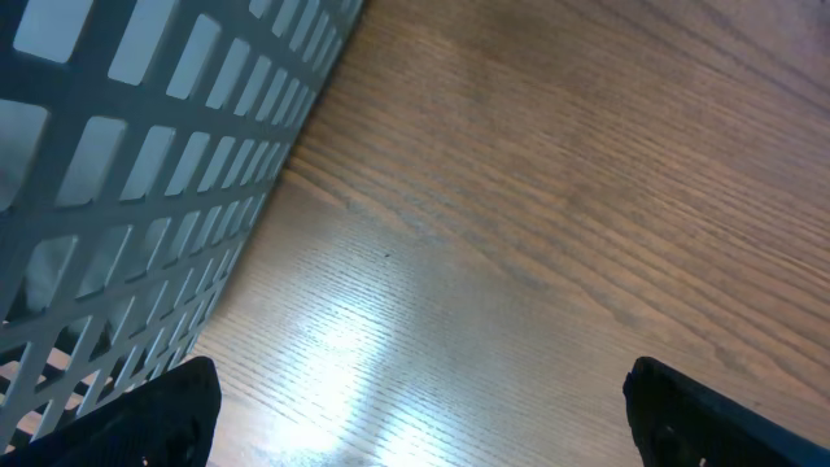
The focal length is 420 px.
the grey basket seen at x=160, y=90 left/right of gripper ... left
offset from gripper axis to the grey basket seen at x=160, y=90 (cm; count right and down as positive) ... (-7.6, -5.6)
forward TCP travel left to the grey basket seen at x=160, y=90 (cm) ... 6.0
